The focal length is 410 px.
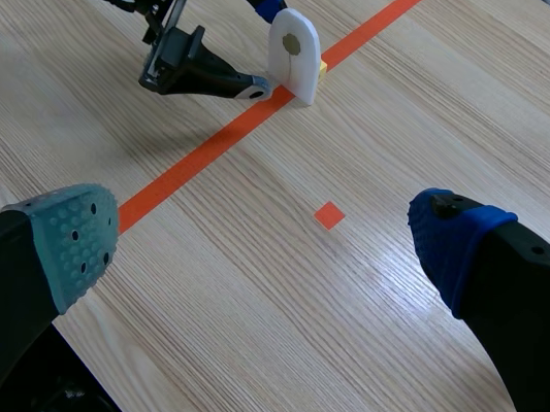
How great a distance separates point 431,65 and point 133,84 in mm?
301

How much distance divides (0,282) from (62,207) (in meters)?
0.021

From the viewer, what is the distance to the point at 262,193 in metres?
0.348

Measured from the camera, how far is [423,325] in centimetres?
30.9

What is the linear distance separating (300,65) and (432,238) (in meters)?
0.280

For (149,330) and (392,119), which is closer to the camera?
(149,330)

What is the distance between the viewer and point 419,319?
31.1 cm

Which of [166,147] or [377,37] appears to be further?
[377,37]

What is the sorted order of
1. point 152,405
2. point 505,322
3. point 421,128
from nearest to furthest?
point 505,322 < point 152,405 < point 421,128

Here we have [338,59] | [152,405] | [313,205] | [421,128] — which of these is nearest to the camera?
[152,405]

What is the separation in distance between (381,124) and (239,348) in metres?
0.236

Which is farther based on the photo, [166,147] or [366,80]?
[366,80]

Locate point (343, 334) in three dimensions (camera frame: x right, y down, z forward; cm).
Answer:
(5.2, 9.7, 30.5)

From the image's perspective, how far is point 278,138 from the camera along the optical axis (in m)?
0.369

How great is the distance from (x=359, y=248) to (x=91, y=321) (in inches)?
8.33

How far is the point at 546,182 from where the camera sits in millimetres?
360

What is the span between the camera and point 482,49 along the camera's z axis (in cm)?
42.0

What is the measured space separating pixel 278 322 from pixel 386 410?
0.099m

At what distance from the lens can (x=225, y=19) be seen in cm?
42.3

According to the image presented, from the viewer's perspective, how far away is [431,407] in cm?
28.7

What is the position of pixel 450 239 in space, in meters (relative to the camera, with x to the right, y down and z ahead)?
(0.043, 0.008, 0.097)

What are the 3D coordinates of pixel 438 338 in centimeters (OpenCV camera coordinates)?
(12.6, 10.2, 30.6)

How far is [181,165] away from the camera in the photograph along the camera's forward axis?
355mm
